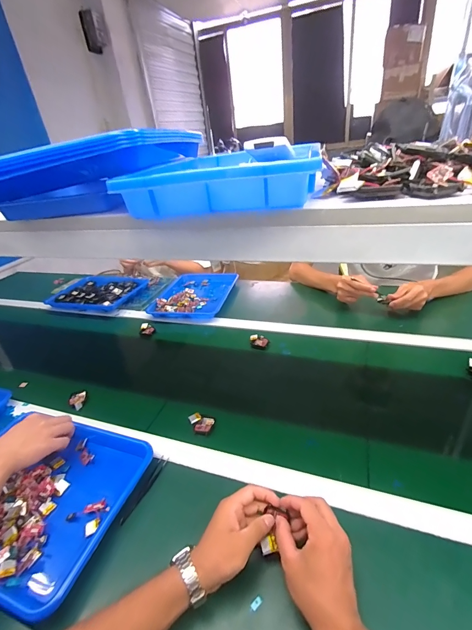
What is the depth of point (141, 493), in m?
0.520
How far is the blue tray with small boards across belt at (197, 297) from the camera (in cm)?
115.0
